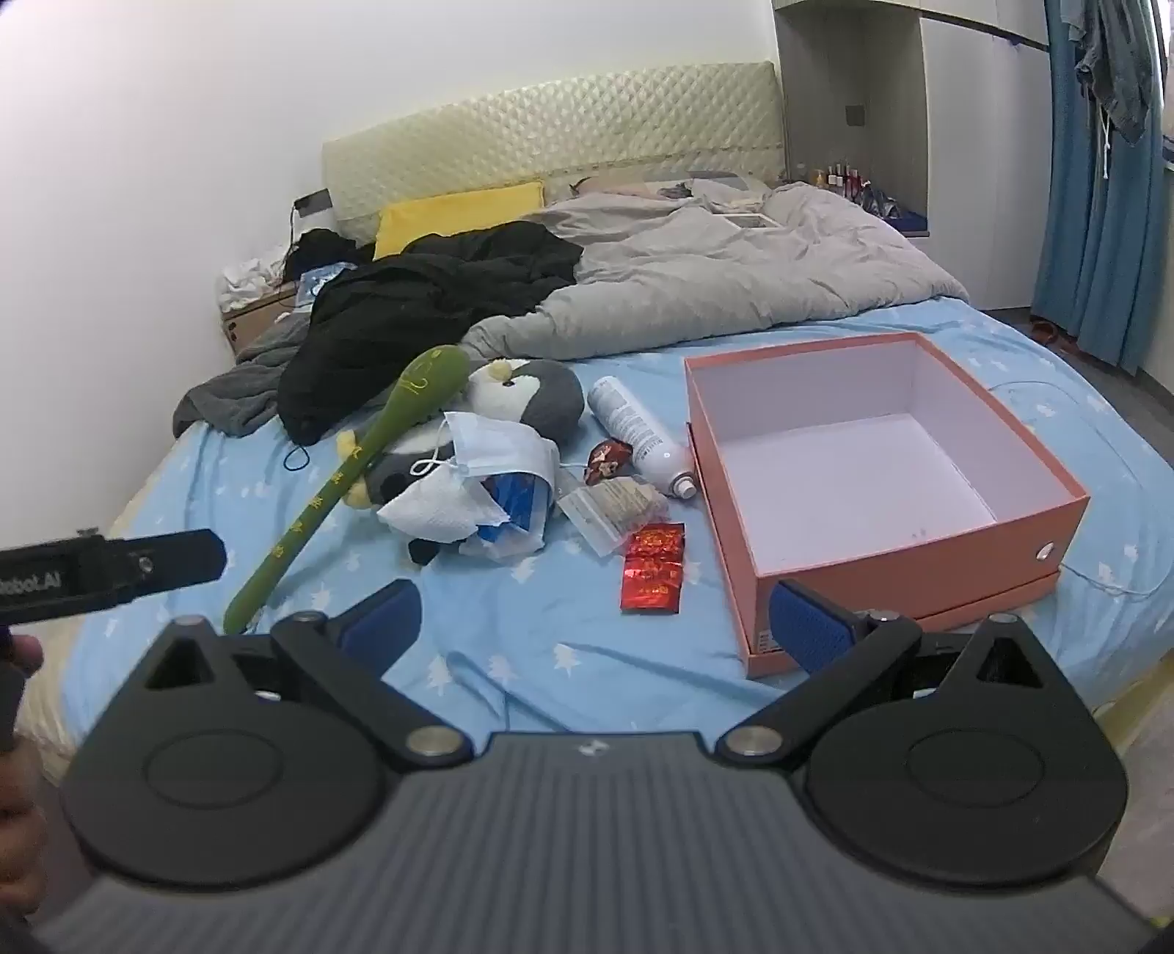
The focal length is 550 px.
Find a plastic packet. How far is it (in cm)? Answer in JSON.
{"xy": [609, 511], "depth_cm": 54.9}
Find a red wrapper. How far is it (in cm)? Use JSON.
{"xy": [654, 564], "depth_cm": 50.6}
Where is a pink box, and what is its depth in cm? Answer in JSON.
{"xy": [858, 468], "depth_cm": 57.5}
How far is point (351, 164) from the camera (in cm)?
179.0
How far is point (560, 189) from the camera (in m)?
1.91
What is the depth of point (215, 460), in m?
0.83
